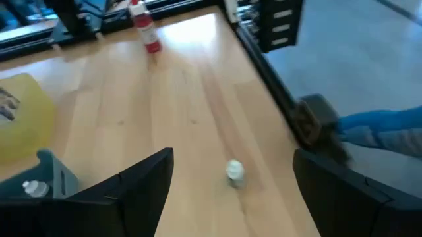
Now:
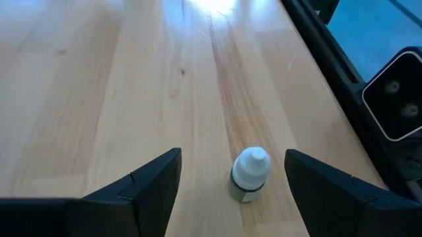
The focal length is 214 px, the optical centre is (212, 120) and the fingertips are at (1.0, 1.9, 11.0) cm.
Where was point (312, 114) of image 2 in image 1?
[271, 132]
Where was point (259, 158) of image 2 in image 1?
[235, 164]
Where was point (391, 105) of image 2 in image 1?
[303, 125]
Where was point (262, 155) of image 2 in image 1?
[236, 163]
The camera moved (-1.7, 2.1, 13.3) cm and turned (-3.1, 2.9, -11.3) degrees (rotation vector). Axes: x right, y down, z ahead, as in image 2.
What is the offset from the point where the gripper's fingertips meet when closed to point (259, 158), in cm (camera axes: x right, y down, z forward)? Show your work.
Match in image 1: (235, 164)
Lens distortion: small
Corrected for the turn = (235, 164) rotated by (3.1, -2.9, 11.3) degrees = (216, 155)
Disparity in x = 216 - 259 = -43 px
Pixels from centre = 216 - 212 = 4 px
Depth = (focal length * move right - pixels from centre * move ahead) / disparity = (214 * (-1.7) - 4 * 13.3) / (-43) = (-363.8 - 53.2) / (-43) = -417 / (-43) = 9.7 cm
Right of the camera = (x - centre x) * depth / focal length = (259 - 212) * 9.7 / 214 = 2.1 cm
Down from the camera = (y - centre y) * depth / focal length = (158 - 120) * 9.7 / 214 = 1.7 cm
From the fingertips = (right, down, depth) - fingertips = (2.1, 1.7, 9.7) - (1.0, 1.9, 11.0) = (1.1, -0.2, -1.3) cm
Would the fingertips close on that exact spot? yes
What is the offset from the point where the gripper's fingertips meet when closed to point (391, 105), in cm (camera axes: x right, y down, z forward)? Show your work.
Match in image 1: (303, 125)
Lens distortion: small
Corrected for the turn = (303, 125) rotated by (3.1, -2.9, 11.3) degrees = (289, 130)
Disparity in x = 289 - 391 = -102 px
Pixels from centre = 289 - 212 = 77 px
Depth = (focal length * move right - pixels from centre * move ahead) / disparity = (214 * (-1.7) - 77 * 13.3) / (-102) = (-363.8 - 1024.1) / (-102) = -1387.9 / (-102) = 13.6 cm
Right of the camera = (x - centre x) * depth / focal length = (391 - 212) * 13.6 / 214 = 11.4 cm
Down from the camera = (y - centre y) * depth / focal length = (105 - 120) * 13.6 / 214 = -1.0 cm
From the fingertips = (right, down, depth) - fingertips = (11.4, -1.0, 13.6) - (1.0, 1.9, 11.0) = (10.4, -2.9, 2.6) cm
Would the fingertips close on that exact spot? no
